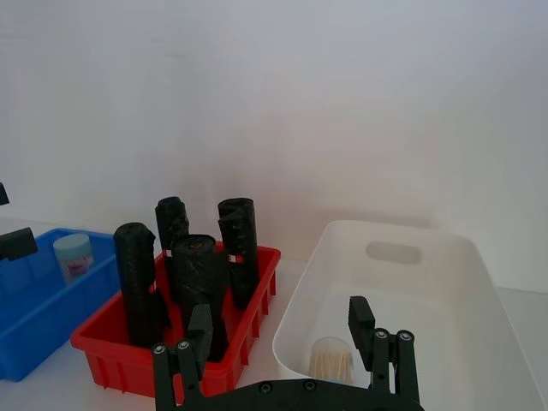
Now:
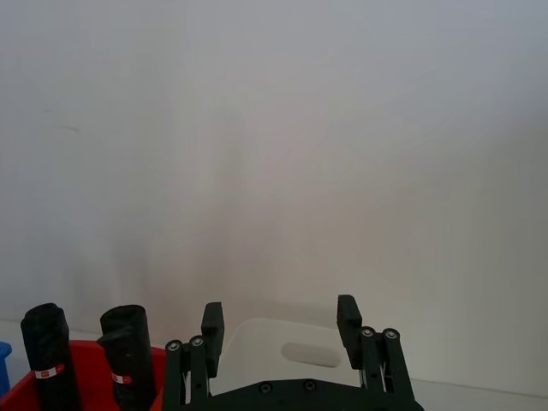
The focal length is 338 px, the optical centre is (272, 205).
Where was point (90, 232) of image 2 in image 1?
[191, 151]
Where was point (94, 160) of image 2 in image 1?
[196, 83]
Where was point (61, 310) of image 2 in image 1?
[183, 204]
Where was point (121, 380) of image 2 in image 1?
[234, 259]
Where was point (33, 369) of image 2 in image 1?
[164, 248]
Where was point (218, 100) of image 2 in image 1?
[312, 16]
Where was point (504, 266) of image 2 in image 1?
out of view
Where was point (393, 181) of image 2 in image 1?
[482, 85]
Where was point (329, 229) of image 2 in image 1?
[413, 137]
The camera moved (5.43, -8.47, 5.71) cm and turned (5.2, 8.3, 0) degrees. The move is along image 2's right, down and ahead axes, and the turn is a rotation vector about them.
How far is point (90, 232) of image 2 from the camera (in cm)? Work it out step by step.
Match in image 1: (191, 151)
Lens distortion: small
Corrected for the turn = (191, 151) rotated by (-5.2, -8.3, 0) degrees = (138, 180)
Shift in y = 180 − 232 = -52 px
Pixels from centre = 180 − 205 = -25 px
Depth = (focal length × move down − pixels from centre × move ahead) / shift = (338 × (-8.47) − (-25) × 5.71) / (-52) = (-2862.86 − (-142.75)) / (-52) = -2720.11 / (-52) = 52.3 cm
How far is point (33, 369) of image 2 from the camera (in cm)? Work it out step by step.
Match in image 1: (164, 248)
Lens distortion: small
Corrected for the turn = (164, 248) rotated by (-5.2, -8.3, 0) degrees = (105, 283)
Shift in y = 283 − 369 = -86 px
Pixels from centre = 283 − 205 = 78 px
Depth = (focal length × move down − pixels from centre × move ahead) / shift = (338 × (-8.47) − 78 × 5.71) / (-86) = (-2862.86 − 445.38) / (-86) = -3308.24 / (-86) = 38.5 cm
